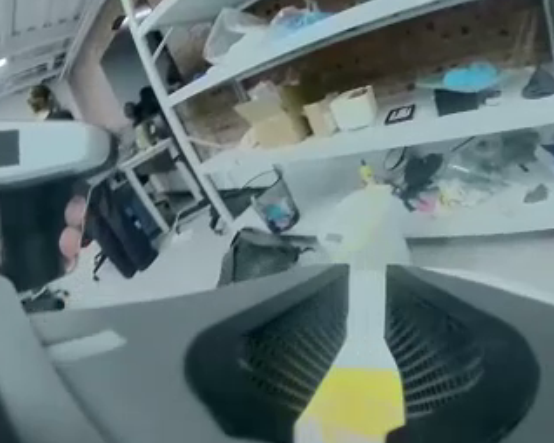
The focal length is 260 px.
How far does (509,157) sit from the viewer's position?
78.9 cm

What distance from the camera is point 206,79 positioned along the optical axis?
1074 millimetres

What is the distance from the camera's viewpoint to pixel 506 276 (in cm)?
71.4

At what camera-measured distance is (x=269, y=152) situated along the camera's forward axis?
116.7cm

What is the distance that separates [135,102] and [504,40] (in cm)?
258.2

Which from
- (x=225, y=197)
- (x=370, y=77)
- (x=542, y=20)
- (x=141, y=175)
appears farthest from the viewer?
(x=141, y=175)

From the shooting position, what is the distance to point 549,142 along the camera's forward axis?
2.410 ft

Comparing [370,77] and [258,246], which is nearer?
[370,77]

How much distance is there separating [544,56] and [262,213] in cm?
157.1

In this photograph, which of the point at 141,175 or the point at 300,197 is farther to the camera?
the point at 141,175

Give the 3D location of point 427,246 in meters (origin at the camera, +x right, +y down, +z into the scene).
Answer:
(0.603, 0.135, 0.992)

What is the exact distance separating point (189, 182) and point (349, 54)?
2020 mm

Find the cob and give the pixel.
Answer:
(359, 395)

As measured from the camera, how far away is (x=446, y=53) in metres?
0.865

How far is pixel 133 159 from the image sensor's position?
2.435 metres

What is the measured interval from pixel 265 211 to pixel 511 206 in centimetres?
109.5

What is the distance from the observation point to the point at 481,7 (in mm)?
628

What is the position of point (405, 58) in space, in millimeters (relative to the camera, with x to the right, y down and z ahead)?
(600, -789, 1008)
